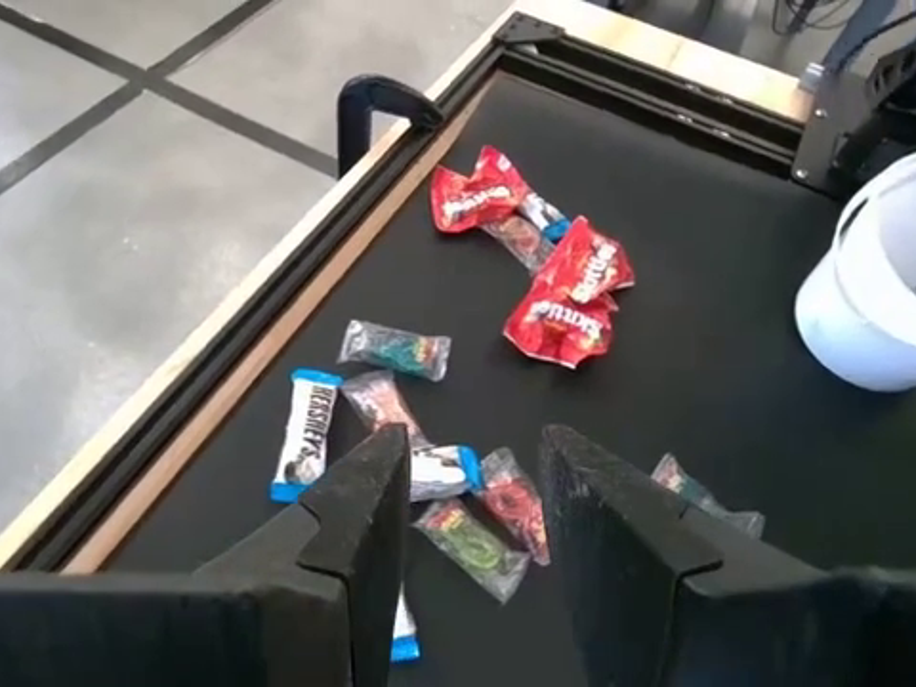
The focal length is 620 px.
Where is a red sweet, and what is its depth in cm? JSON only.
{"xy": [586, 270], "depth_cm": 48.2}
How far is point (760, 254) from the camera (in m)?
0.524
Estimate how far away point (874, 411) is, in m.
0.449
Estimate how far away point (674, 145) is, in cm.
59.2
